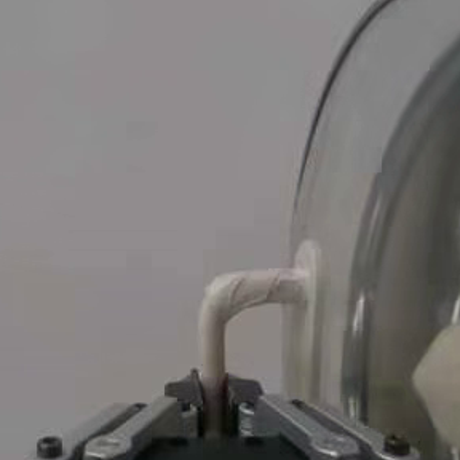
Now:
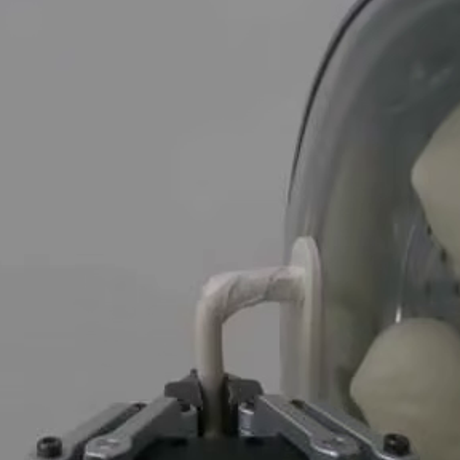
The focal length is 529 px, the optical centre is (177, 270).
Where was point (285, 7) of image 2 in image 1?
[350, 15]
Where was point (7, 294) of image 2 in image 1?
[63, 276]
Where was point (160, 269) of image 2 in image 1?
[213, 261]
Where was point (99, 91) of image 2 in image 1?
[166, 87]
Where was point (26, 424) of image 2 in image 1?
[72, 403]
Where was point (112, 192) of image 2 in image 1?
[172, 184]
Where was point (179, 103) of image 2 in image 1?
[242, 102]
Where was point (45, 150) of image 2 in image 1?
[110, 140]
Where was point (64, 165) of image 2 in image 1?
[127, 155]
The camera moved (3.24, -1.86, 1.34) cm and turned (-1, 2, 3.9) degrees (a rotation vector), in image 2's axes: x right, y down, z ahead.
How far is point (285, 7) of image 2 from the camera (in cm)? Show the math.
Same point in image 1: (350, 15)
Lens distortion: small
Without the rotation = (350, 15) rotated by (1, -2, -3.9) degrees = (313, -4)
Disparity in x = 313 − 285 = 28 px
Pixels from centre = 313 − 177 = 136 px
Depth = (focal length × move right − pixels from centre × move ahead) / disparity = (529 × 3.24 − 136 × 1.34) / 28 = (1713.96 − 182.24) / 28 = 1531.72 / 28 = 54.7 cm
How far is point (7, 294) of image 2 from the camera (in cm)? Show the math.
Same point in image 1: (63, 276)
Lens distortion: small
Without the rotation = (63, 276) rotated by (1, -2, -3.9) degrees = (44, 275)
Disparity in x = 44 − 7 = 37 px
Pixels from centre = 44 − 177 = -133 px
Depth = (focal length × move right − pixels from centre × move ahead) / disparity = (529 × 3.24 − (-133) × 1.34) / 37 = (1713.96 − (-178.22)) / 37 = 1892.18 / 37 = 51.1 cm
